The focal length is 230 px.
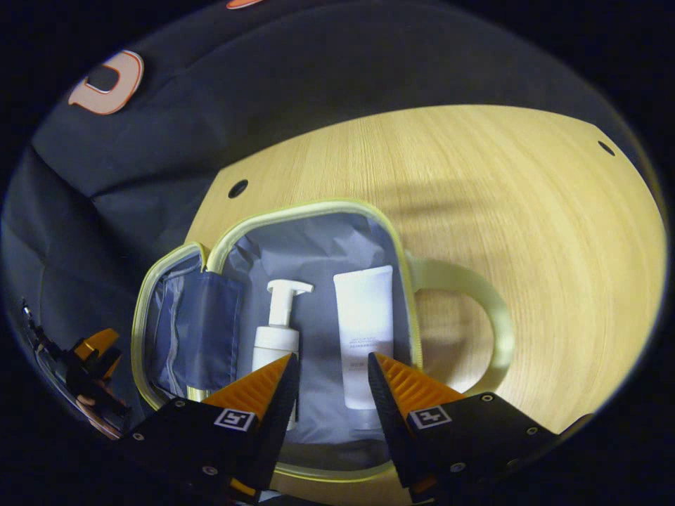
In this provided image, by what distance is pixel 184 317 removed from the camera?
0.822ft

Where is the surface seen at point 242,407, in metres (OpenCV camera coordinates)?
(-0.041, 0.078, 0.071)

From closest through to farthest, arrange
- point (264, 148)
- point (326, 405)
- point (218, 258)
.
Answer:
point (326, 405)
point (218, 258)
point (264, 148)

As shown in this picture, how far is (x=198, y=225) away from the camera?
1.360 feet

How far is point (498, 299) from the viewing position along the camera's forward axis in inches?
6.54

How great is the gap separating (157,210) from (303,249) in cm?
54.2

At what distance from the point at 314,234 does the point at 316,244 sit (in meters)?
0.015

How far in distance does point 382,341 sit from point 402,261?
75 mm

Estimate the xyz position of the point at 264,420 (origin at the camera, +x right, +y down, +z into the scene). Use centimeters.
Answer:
(-2.9, 7.8, 6.5)

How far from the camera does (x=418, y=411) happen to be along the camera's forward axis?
65 mm

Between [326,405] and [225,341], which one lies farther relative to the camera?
[225,341]

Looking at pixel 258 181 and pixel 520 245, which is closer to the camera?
pixel 520 245

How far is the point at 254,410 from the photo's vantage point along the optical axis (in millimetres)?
71

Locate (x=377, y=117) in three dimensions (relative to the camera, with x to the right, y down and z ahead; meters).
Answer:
(0.078, -0.292, 0.354)

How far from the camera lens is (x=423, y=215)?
0.236m

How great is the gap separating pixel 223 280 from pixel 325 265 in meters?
0.117

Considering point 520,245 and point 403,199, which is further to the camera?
point 403,199

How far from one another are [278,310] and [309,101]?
15.02 inches

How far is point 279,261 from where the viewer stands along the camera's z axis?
10.22 inches

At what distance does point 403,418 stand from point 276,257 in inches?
9.07

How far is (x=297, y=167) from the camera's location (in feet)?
1.186

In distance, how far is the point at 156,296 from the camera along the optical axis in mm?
294

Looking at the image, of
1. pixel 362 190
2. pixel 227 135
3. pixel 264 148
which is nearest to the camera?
pixel 362 190
